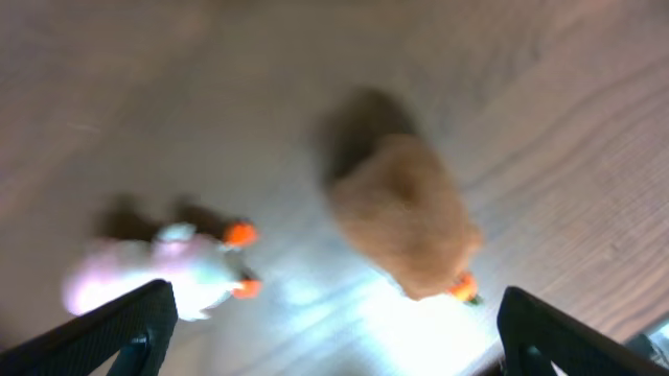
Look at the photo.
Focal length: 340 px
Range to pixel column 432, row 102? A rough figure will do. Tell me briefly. About 0.26 meters from the camera.
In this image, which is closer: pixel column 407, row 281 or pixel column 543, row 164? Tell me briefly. pixel column 407, row 281
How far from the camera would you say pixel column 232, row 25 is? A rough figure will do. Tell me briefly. Approximately 0.24 meters.
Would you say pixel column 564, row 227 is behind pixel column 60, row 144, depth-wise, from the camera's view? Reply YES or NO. YES
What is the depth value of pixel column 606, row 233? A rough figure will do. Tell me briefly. Estimated at 0.29 meters.
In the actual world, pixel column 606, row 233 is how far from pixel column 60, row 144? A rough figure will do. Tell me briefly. roughly 0.45 meters
